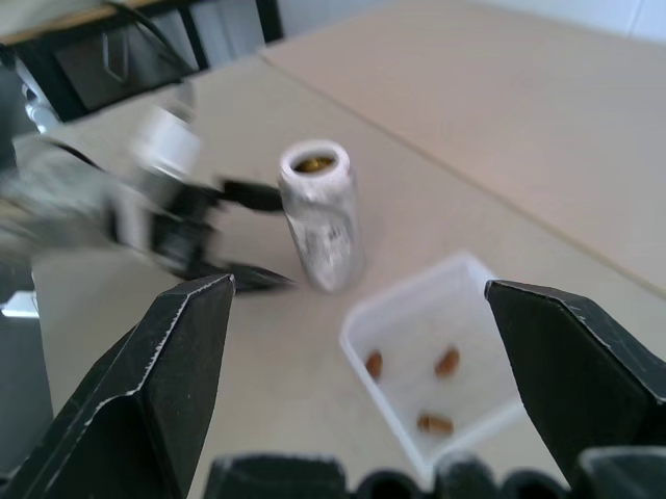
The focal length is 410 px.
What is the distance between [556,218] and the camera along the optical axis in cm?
34.4

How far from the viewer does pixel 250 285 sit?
12.35 inches

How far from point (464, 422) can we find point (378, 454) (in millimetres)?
54

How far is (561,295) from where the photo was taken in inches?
3.10

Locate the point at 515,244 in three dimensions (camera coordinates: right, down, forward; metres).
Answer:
(0.150, -0.003, 0.331)

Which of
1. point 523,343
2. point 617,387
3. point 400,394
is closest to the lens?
point 617,387

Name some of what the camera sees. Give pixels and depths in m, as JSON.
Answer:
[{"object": "open-mouthed jar", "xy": [322, 212], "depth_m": 0.269}, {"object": "box", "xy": [436, 353], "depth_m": 0.276}]

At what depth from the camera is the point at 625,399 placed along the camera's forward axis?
0.062m

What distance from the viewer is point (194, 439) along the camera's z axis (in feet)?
0.243

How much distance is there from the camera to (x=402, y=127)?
471 mm

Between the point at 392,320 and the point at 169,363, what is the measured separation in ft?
0.804

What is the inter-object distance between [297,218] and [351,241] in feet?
0.150

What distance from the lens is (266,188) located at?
0.308 metres

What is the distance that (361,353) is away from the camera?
0.283m

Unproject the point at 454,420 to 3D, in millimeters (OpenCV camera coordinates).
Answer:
(74, 102, 244)

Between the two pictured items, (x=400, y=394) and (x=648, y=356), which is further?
(x=400, y=394)

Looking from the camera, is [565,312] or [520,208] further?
[520,208]

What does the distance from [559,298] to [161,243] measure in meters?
0.254
